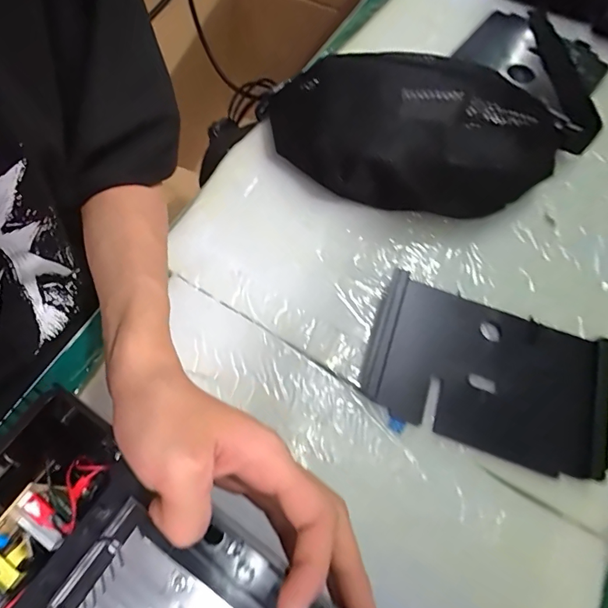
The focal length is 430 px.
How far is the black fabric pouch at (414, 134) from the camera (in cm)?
40.9
